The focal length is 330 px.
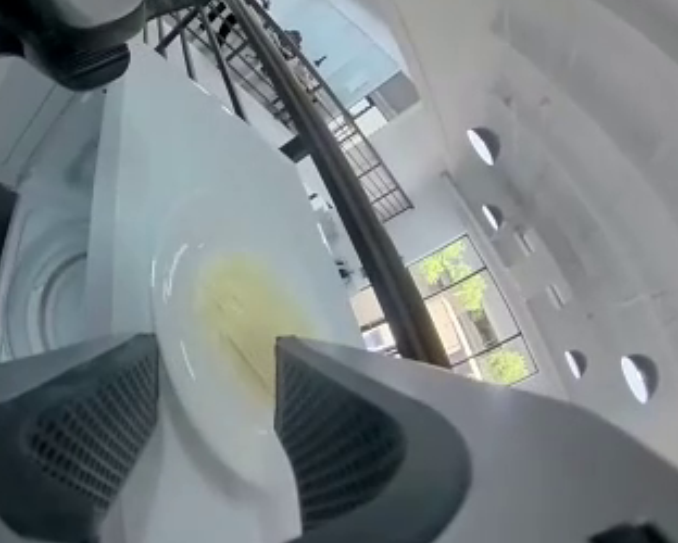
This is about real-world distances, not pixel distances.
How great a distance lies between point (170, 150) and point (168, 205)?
0.047 meters

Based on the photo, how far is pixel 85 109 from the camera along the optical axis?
0.683 feet

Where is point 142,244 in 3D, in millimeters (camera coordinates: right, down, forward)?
(-85, -9, 128)

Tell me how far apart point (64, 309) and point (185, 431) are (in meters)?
0.223

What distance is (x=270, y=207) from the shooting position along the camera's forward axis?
0.909ft

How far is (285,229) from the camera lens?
0.931 ft

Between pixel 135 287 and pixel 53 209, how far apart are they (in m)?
0.271

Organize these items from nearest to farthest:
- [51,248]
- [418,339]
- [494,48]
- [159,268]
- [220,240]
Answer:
[159,268] → [220,240] → [51,248] → [418,339] → [494,48]

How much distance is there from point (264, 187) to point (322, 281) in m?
0.099

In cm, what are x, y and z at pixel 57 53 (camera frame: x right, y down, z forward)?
(-7.1, -5.6, 5.2)

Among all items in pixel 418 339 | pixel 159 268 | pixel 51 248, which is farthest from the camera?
pixel 418 339

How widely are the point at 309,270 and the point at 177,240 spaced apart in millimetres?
150

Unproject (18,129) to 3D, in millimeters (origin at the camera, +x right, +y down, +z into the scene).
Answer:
(-300, -124, 193)

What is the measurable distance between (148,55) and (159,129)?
9.7 centimetres

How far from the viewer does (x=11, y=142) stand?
20.0 cm

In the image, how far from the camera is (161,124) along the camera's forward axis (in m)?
0.176

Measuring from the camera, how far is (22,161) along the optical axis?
0.224 metres

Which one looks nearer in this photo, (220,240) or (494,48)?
(220,240)

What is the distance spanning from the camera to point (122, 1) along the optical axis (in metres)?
0.045

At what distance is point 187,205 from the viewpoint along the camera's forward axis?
0.558ft

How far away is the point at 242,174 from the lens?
0.256 metres

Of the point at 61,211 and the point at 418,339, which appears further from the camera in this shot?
the point at 418,339

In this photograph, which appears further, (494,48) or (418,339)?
(494,48)
